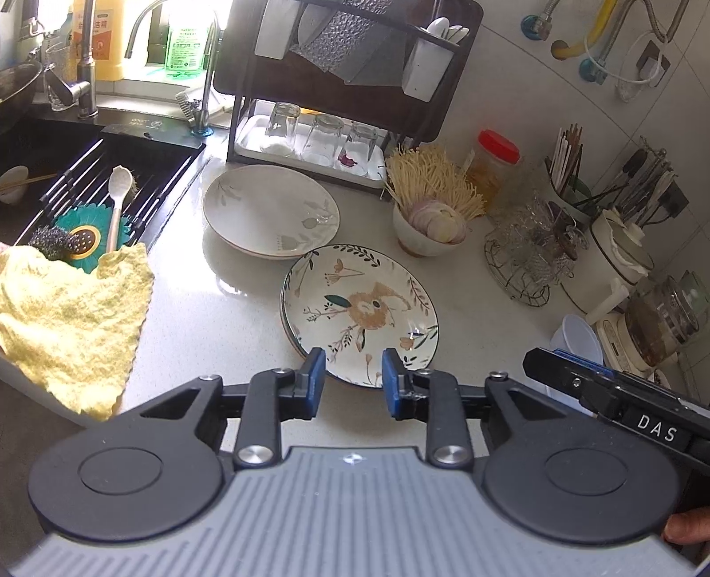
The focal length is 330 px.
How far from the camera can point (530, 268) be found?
0.494m

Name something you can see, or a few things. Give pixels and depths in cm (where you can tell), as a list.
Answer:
- white plate (271, 211): 46.2 cm
- dark rack (346, 89): 47.6 cm
- flowered plate (360, 311): 38.9 cm
- tabletop (213, 311): 33.9 cm
- small bowl (426, 231): 45.0 cm
- yellow cloth (67, 320)

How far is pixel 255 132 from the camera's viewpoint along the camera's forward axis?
21.92 inches

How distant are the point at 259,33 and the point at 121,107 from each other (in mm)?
417

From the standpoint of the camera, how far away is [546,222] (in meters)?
0.484

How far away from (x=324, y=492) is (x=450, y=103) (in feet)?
2.037

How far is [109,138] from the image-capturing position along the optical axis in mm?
468

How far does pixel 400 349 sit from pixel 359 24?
0.428 meters

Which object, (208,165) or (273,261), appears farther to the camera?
(208,165)

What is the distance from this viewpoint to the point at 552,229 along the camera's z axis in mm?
470

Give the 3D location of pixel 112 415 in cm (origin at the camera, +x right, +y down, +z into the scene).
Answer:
(-22.4, 12.6, 22.8)

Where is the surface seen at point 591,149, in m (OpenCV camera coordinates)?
(0.567, -0.311, 0.600)

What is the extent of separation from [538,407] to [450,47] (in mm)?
471

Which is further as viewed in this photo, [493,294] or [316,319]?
[493,294]

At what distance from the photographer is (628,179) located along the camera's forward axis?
590 mm

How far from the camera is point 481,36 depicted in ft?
1.510

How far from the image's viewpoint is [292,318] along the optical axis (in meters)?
0.343

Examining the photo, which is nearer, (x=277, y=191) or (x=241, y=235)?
(x=241, y=235)
